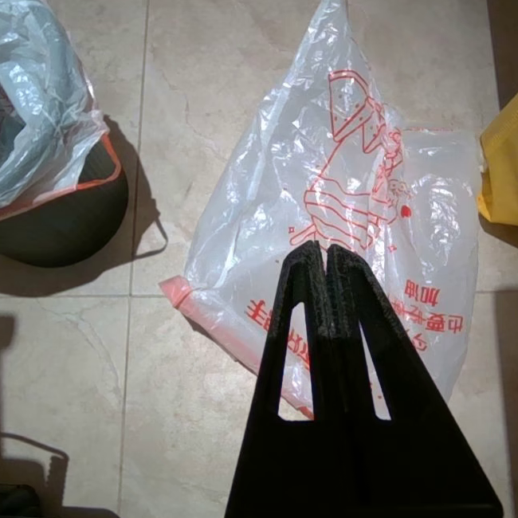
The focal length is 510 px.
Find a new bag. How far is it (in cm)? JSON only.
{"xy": [329, 193], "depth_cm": 63.2}
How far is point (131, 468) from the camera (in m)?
0.63
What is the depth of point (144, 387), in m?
0.65
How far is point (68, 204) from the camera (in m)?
0.54
